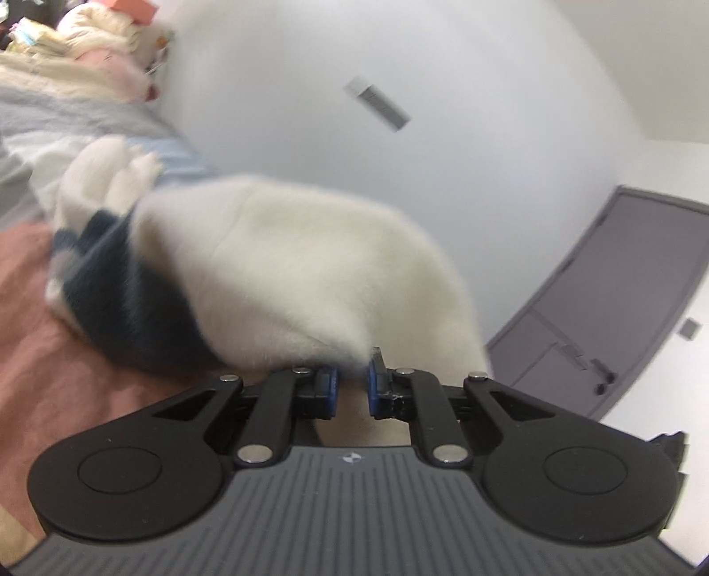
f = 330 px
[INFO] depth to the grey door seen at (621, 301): 1.2 m
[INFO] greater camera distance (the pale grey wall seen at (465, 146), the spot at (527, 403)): the pale grey wall seen at (465, 146)
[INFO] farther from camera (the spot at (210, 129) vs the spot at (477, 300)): the spot at (477, 300)
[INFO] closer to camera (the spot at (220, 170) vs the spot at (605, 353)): the spot at (605, 353)
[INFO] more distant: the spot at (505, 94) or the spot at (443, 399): the spot at (505, 94)
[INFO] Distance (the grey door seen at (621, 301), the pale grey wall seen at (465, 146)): 1.0 m
